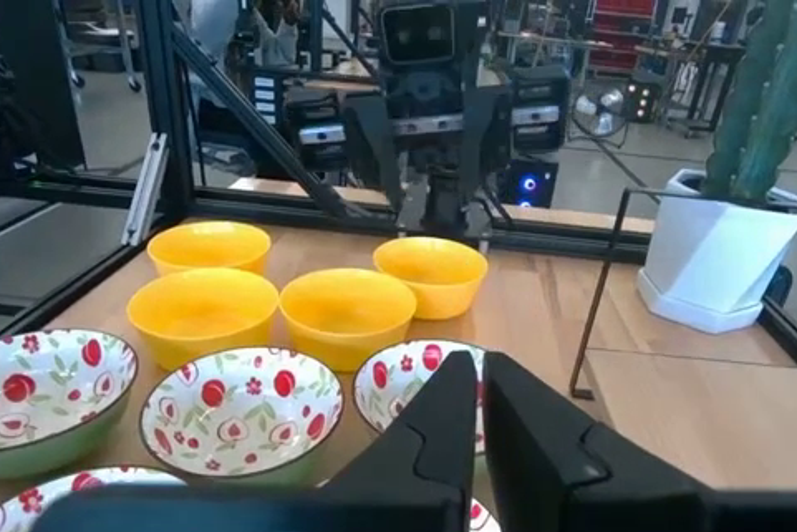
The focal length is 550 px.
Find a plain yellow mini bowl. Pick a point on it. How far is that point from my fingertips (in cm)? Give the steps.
Where the fingertips would meet: at (476, 389), depth ≈ 10.9 cm
Plain yellow mini bowl: at (196, 246), depth ≈ 63.8 cm
Ahead = object depth - fingertip depth = 63.8 - 10.9 = 52.9 cm
Right of the fingertips ≈ -27.7 cm
Down from the fingertips ≈ -7.7 cm
Total distance = √(ahead² + right² + down²) = √(52.9² + (-27.7)² + (-7.7)²) = 60.2 cm
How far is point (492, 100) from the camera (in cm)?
33.6
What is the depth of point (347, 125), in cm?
34.8
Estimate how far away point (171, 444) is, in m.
0.367
